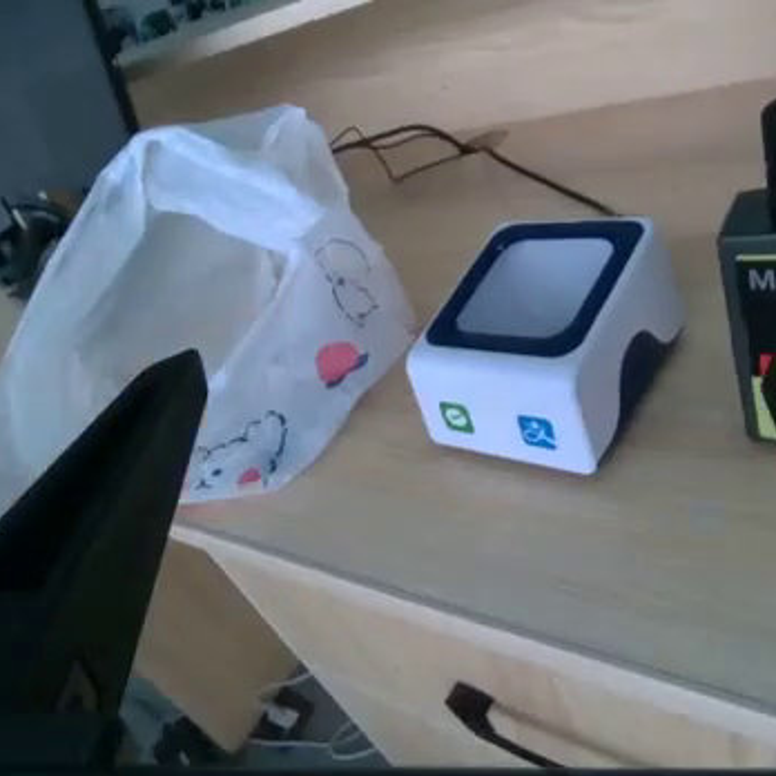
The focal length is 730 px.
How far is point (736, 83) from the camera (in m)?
0.577
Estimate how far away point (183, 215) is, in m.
0.564
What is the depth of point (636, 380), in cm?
33.2
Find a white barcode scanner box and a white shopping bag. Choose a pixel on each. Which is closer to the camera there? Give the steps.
White barcode scanner box: at (540, 348), depth ≈ 30.8 cm
White shopping bag: at (219, 259), depth ≈ 59.7 cm
Depths: 30.8 < 59.7
Closer to the camera: white barcode scanner box
